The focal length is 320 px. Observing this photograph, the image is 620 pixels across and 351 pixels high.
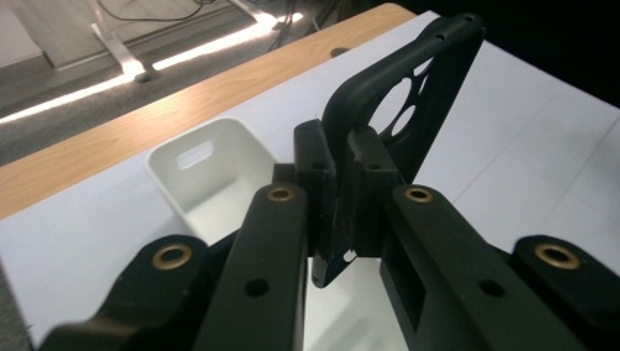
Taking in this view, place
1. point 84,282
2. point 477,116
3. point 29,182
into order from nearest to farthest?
point 84,282 → point 29,182 → point 477,116

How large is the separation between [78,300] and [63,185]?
16.4cm

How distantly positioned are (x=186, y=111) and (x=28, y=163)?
201mm

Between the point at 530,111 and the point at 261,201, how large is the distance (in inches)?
22.77

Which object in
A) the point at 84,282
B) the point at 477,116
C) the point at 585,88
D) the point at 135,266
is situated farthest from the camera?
the point at 585,88

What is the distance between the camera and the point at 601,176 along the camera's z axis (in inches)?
17.43

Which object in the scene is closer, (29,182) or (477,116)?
(29,182)

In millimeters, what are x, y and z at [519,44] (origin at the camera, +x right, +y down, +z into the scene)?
(480, -300, 720)

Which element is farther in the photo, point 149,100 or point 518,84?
point 149,100

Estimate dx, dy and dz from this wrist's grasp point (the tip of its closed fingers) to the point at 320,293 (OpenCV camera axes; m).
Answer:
(0.006, 0.119, 0.201)

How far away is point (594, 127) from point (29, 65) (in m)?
1.912

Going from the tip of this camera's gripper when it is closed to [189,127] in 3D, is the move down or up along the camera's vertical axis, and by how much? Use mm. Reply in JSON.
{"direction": "up", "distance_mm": 64}

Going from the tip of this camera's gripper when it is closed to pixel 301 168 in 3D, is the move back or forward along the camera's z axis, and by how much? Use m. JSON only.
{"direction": "back", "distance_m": 0.020}

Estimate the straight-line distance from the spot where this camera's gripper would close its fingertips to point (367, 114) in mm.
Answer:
23

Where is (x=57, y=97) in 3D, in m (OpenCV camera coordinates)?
(-1.071, -0.333, 1.335)

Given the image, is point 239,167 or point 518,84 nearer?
point 239,167

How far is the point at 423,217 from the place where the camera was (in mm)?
71

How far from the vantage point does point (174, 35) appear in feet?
5.480

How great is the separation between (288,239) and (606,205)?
20.69 inches

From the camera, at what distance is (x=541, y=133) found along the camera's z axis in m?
0.483

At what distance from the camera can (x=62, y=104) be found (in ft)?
4.306

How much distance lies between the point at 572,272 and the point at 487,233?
35.6 centimetres

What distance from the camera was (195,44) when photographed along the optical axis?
1.644 meters

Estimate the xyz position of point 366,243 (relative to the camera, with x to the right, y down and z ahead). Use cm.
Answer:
(1.6, 2.0, 9.3)

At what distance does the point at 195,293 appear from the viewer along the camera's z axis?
5.8 centimetres

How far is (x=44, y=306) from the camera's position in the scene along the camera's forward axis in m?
0.281

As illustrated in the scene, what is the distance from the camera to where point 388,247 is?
0.279 ft
